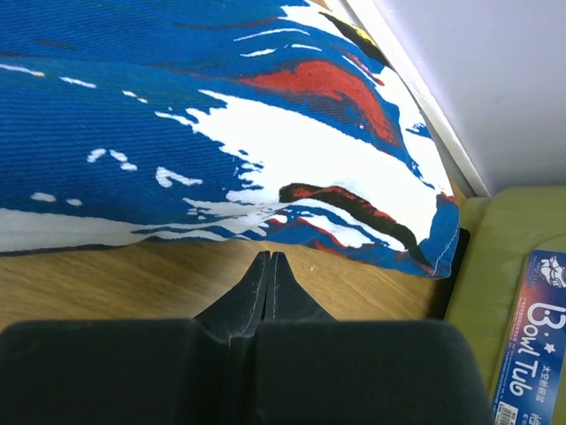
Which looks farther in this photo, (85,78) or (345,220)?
(345,220)

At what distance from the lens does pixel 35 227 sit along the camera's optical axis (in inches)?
2.86

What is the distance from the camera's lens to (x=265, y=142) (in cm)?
9.6

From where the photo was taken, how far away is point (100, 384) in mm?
31

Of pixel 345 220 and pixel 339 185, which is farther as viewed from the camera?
pixel 345 220

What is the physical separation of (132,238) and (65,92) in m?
0.042

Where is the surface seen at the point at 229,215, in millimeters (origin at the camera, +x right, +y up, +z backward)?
(-17, 0, -109)

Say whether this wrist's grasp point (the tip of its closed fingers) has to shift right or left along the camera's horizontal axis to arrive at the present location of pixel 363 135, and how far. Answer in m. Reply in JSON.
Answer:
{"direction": "right", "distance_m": 0.036}

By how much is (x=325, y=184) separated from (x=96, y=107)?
76 mm

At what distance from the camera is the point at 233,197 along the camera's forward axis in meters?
0.097

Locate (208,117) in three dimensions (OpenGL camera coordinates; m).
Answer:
(-0.019, 0.024, -0.085)

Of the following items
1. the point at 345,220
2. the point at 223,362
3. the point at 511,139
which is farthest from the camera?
the point at 511,139

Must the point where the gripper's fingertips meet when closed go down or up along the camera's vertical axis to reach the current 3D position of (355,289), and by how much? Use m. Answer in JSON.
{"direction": "down", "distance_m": 0.028}

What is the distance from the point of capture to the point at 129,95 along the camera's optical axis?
0.075m

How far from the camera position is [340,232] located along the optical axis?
167 millimetres

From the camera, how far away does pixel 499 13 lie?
19.7 centimetres

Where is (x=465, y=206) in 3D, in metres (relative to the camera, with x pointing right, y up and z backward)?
(0.153, 0.006, -0.293)

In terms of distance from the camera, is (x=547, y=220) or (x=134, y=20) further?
(x=547, y=220)

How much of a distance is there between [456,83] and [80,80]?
0.260m

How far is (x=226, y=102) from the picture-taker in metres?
0.091

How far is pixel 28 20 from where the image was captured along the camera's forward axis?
10.8 centimetres

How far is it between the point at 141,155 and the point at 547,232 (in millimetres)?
260

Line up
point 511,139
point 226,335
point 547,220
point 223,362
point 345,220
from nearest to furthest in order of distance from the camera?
point 223,362 → point 226,335 → point 345,220 → point 547,220 → point 511,139

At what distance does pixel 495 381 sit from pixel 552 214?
119 millimetres

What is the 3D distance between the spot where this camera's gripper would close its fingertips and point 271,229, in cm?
1.3

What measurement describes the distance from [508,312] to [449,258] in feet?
0.163

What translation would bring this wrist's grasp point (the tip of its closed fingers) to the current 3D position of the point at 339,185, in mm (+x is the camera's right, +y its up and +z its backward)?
(26, 31, 18)
